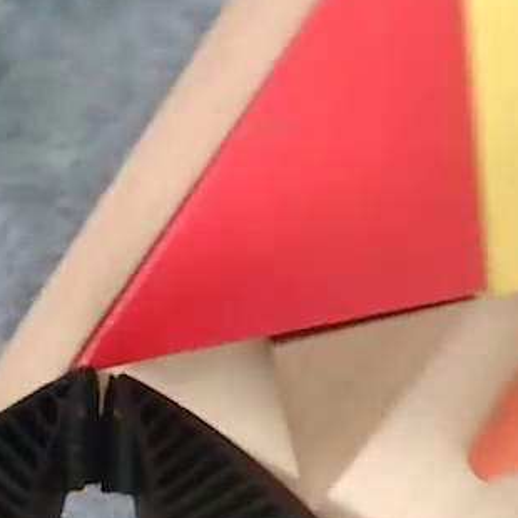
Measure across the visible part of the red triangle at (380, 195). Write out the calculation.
Physical size ~ 4.5 cm
Opposite edges: (250, 107), (482, 264)
Size in the image = sqrt((482 - 250)**2 + (264 - 107)**2) = 280 px
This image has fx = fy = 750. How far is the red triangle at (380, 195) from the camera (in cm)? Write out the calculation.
Depth = focal length * physical size / size in the image = 750 * 4.5 / 280 = 12.1 cm
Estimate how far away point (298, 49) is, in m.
0.11
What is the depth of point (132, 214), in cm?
11.8
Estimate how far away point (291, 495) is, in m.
0.10
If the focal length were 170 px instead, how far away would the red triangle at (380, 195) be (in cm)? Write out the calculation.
Depth = focal length * physical size / size in the image = 170 * 4.5 / 280 = 2.7 cm
